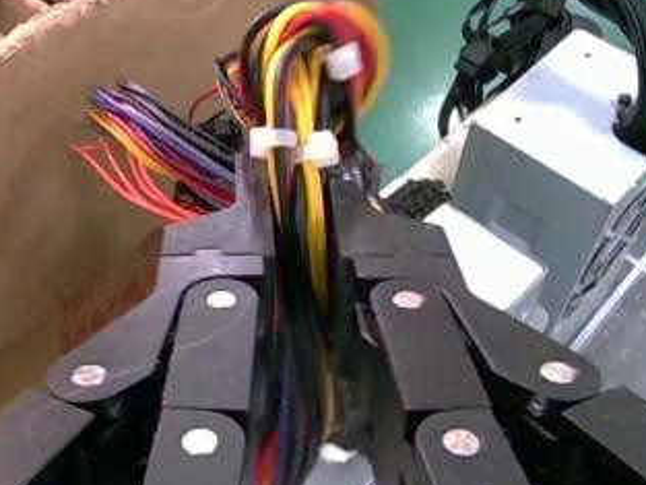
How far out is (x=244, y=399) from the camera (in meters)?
0.098

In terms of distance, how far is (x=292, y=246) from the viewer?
14.3 cm

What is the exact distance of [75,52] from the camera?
1.072 feet

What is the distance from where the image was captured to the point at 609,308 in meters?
0.468

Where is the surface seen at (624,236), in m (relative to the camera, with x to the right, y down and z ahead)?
(0.129, -0.003, 0.403)

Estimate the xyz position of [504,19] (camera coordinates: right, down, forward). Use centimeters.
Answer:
(9.3, -11.7, 47.3)

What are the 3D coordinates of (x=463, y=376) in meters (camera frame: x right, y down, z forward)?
(0.015, 0.015, 0.104)

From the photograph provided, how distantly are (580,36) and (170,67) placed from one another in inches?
7.00

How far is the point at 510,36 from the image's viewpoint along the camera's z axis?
47.6 cm

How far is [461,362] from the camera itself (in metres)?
0.106

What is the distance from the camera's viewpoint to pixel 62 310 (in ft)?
1.314

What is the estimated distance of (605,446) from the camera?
9.5cm

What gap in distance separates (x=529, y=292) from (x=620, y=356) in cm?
16.4

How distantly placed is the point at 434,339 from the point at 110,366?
0.038 m

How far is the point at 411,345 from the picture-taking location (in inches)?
4.27
